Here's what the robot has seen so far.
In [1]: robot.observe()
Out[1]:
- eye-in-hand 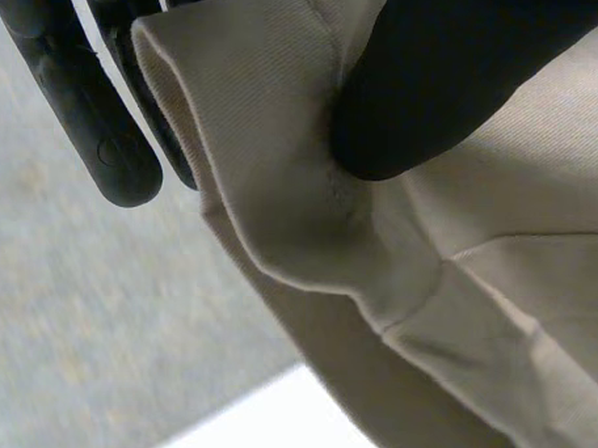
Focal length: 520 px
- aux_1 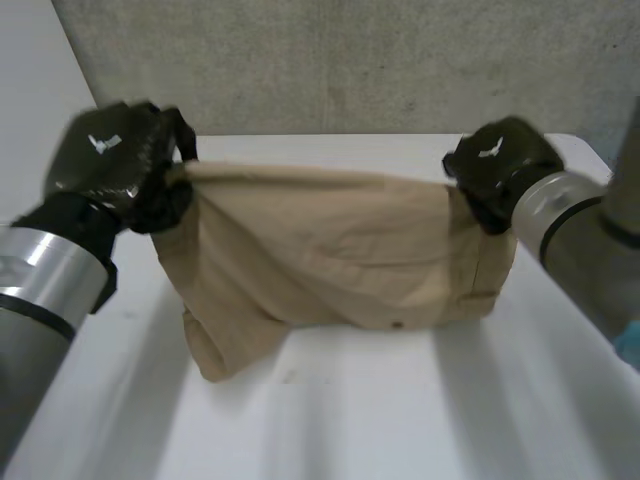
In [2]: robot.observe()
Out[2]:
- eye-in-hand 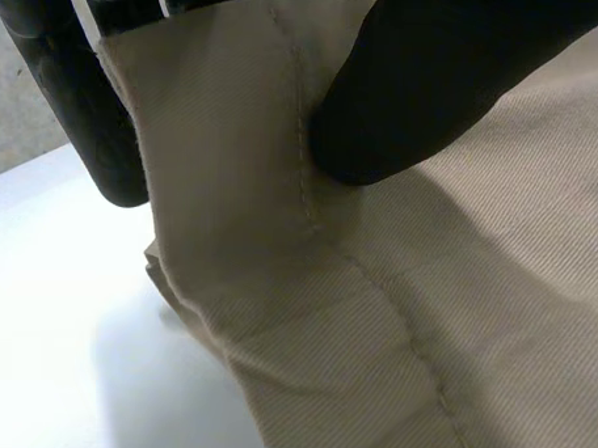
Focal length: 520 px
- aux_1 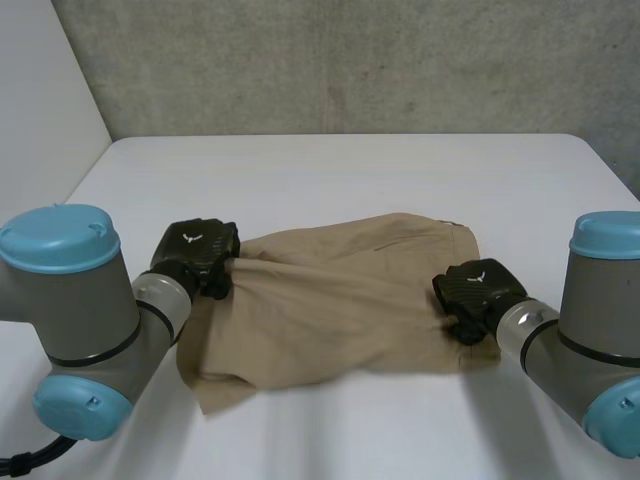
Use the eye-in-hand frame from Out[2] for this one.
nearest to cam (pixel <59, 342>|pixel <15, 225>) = pixel <59, 342>
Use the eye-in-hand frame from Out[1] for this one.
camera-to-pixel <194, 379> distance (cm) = 72.6
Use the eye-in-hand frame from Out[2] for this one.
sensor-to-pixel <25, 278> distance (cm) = 37.1
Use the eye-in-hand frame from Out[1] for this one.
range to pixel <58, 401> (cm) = 66.8
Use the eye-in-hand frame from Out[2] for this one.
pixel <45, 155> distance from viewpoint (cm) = 61.1
